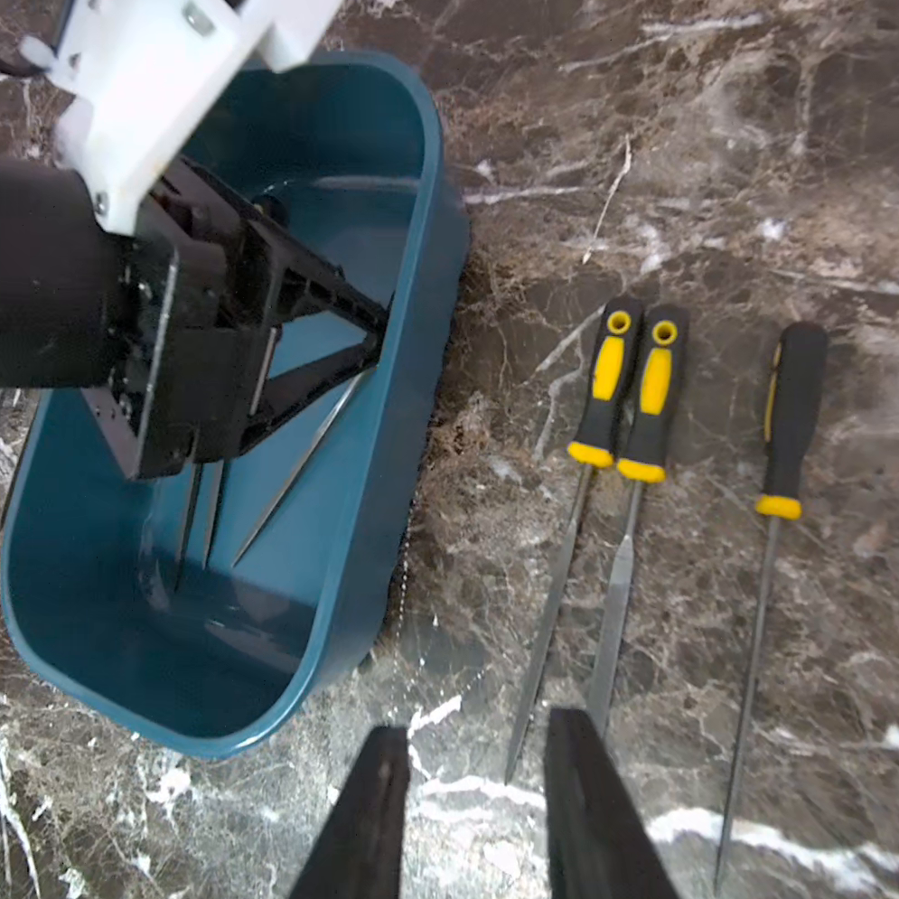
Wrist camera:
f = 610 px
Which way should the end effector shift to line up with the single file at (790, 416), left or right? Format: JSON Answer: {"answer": "right"}
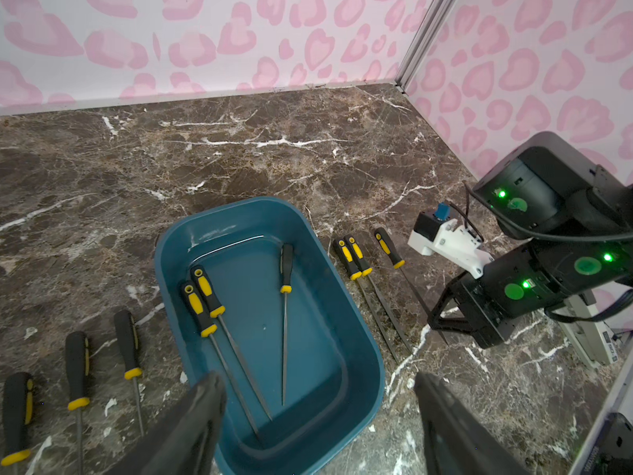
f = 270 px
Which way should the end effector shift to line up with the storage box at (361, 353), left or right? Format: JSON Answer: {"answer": "right"}
